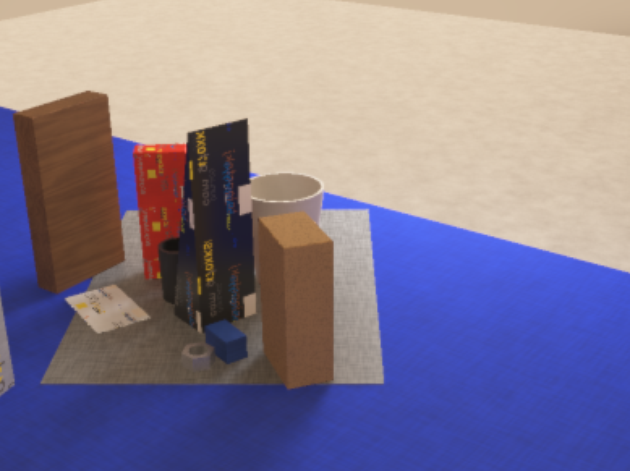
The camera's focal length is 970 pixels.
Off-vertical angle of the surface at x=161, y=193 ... 0°
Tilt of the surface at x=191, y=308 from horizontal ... 90°
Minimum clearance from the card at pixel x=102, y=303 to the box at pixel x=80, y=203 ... 0.6 inches
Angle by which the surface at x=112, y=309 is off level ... 0°
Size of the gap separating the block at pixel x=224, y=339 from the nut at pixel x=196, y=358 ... 0.2 inches
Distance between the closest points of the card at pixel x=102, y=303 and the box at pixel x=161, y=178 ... 1.2 inches
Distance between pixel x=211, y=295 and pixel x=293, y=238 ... 5.9 inches
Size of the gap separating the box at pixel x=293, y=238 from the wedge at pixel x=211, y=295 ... 2.5 inches
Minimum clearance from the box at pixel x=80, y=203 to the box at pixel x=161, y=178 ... 1.3 inches
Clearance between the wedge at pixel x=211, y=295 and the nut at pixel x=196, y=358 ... 1.6 inches
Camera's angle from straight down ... 66°
